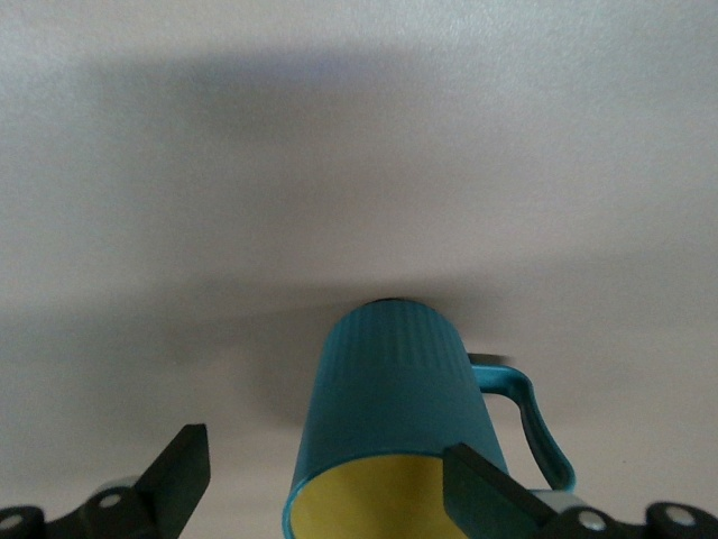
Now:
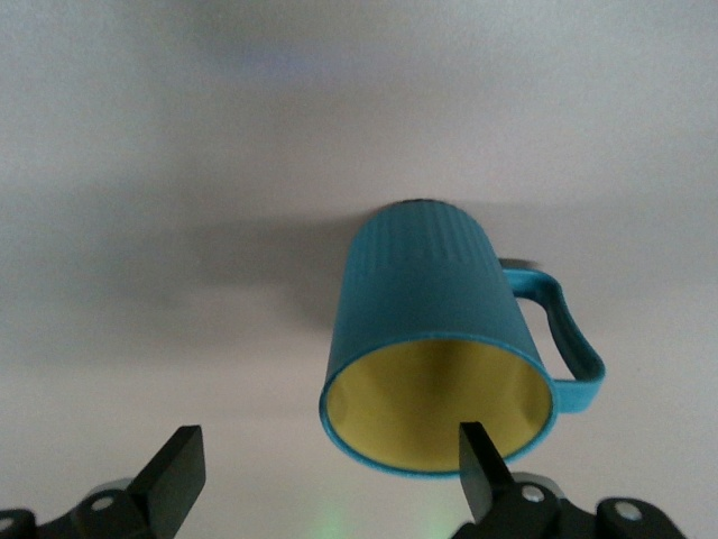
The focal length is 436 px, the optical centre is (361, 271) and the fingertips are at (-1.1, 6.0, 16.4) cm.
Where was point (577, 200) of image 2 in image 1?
[551, 286]
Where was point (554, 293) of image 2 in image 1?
[526, 391]
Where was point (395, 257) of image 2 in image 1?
[364, 362]
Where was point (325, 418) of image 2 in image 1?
[289, 533]
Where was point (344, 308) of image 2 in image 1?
[313, 415]
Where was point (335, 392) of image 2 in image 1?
[298, 507]
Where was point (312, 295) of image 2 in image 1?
[284, 392]
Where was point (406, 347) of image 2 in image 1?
[371, 463]
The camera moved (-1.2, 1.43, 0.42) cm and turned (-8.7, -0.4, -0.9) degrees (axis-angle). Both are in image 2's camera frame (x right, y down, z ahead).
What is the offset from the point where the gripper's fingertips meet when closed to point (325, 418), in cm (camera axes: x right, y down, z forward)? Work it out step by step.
Match in image 1: (289, 533)
Lens distortion: small
With the camera's turn undone = (289, 533) rotated by (8.7, 0.4, 0.9) degrees = (294, 449)
Parallax in x = 294 - 325 = -31 px
Pixels from centre = 294 - 361 = -67 px
Depth = (focal length * move right - pixels from centre * move ahead) / parallax = (436 * (-1.2) - (-67) * 0.42) / (-31) = (-523.2 - (-28.14)) / (-31) = -495.06 / (-31) = 16.0 cm
Right of the camera = (x - centre x) * depth / focal length = (325 - 361) * 16.0 / 436 = -1.3 cm
Down from the camera = (y - centre y) * depth / focal length = (418 - 271) * 16.0 / 436 = 5.4 cm
From the fingertips = (right, down, depth) - fingertips = (-1.3, 5.4, 16.0) - (-1.1, 6.0, 16.4) = (-0.2, -0.6, -0.4) cm
Between the fingers? yes
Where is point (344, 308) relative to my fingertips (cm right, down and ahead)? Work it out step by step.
Match in image 1: (313, 415)
Lens distortion: small
With the camera's turn undone = (313, 415) rotated by (8.7, 0.4, 0.9) degrees = (316, 344)
Parallax in y = 344 - 308 = 36 px
Pixels from centre = 344 - 271 = 73 px
Depth = (focal length * move down - pixels from centre * move ahead) / parallax = (436 * 1.43 - 73 * 0.42) / 36 = (623.48 - 30.66) / 36 = 592.82 / 36 = 16.5 cm
Right of the camera = (x - centre x) * depth / focal length = (344 - 361) * 16.5 / 436 = -0.6 cm
Down from the camera = (y - centre y) * depth / focal length = (308 - 271) * 16.5 / 436 = 1.4 cm
From the fingertips = (right, down, depth) - fingertips = (-0.6, 1.4, 16.5) - (-1.1, 6.0, 16.4) = (0.5, -4.6, 0.1) cm
Between the fingers? no
